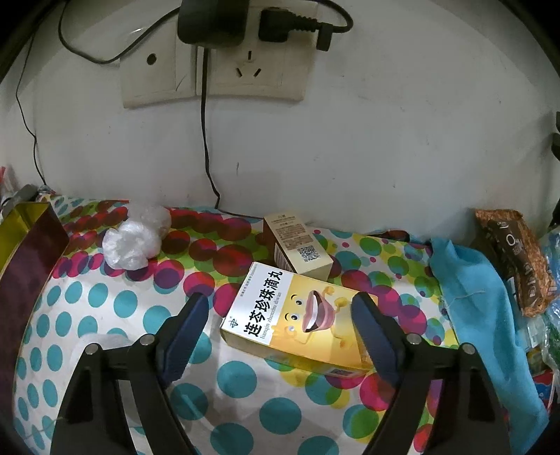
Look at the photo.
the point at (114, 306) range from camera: 12.6 cm.
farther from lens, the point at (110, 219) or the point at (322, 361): The point at (110, 219).
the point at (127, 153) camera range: 19.3 cm.
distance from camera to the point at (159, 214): 16.8 cm.
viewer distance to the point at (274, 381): 10.8 cm.
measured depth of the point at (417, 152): 15.1 cm.
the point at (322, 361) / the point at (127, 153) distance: 27.5 cm.
